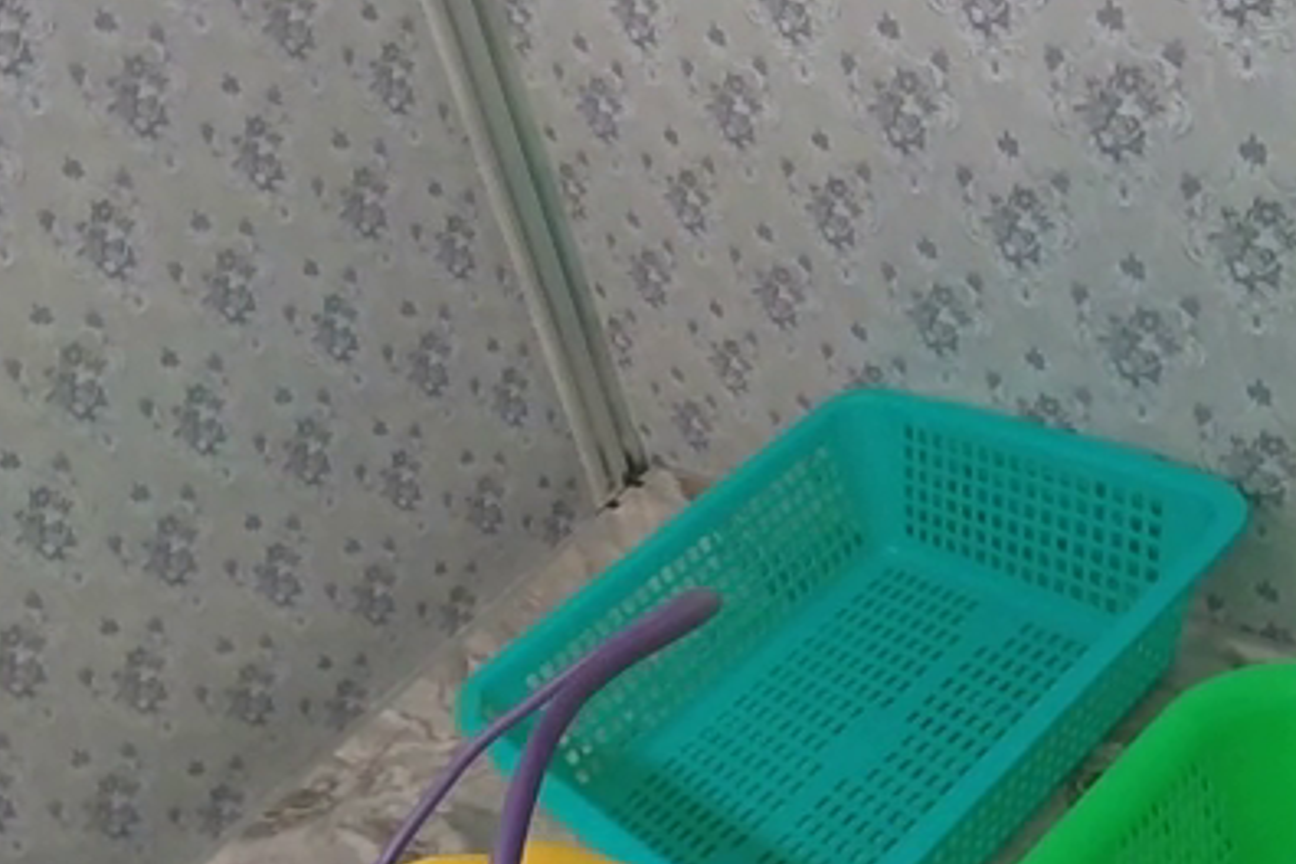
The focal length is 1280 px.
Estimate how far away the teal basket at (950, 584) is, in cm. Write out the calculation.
Actual size ~ 25.1 cm
Edge pixels: (718, 485), (1046, 795)
Apparent size = sqrt((1046 - 718)**2 + (795 - 485)**2) = 451 px
Distance from the camera = focal length * actual size / apparent size = 1280 * 25.1 / 451 = 71.2 cm
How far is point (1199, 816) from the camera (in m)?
0.537
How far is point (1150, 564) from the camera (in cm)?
67.4
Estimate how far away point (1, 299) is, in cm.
72.5
